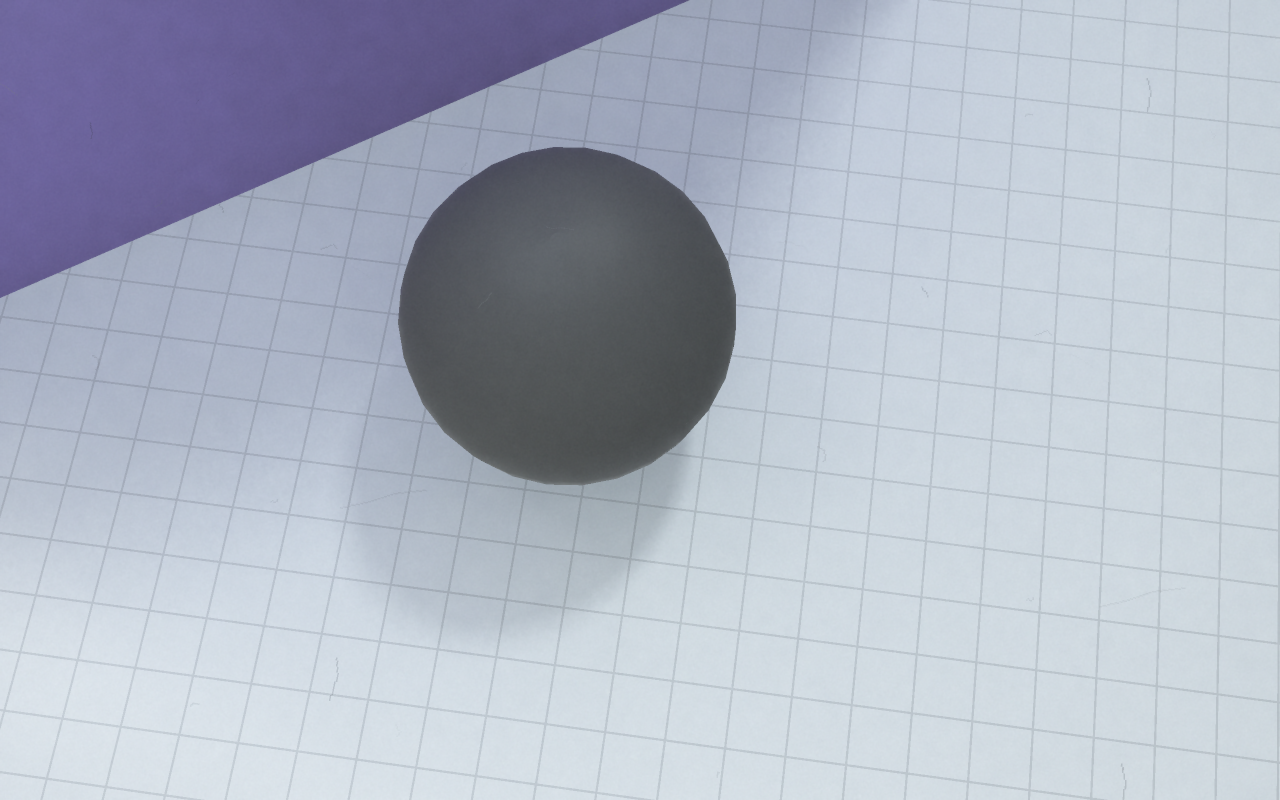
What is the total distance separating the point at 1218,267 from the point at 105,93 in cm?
23.8

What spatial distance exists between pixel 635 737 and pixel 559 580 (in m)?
0.04

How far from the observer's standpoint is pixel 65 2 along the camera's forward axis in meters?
0.31

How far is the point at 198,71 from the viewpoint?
13.72 inches

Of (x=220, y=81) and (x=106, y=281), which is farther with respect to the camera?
(x=106, y=281)

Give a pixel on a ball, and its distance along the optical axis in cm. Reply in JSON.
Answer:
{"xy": [567, 316], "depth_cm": 31.2}

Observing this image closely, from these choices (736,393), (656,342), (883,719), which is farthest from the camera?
(736,393)

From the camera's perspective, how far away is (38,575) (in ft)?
1.19

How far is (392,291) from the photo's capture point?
38.5 cm

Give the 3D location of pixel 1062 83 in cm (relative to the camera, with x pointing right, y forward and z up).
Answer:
(9.8, 40.2, 7.3)

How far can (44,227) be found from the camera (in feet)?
1.21

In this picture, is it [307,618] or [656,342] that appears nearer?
[656,342]

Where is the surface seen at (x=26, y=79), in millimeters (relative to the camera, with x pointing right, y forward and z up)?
(-115, 327, 60)

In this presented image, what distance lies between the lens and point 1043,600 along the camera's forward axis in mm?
357

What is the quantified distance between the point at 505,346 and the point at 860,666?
0.333ft

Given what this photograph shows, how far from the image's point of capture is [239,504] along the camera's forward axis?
1.204 ft

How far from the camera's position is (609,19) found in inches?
15.84

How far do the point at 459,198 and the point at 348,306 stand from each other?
2.51 inches
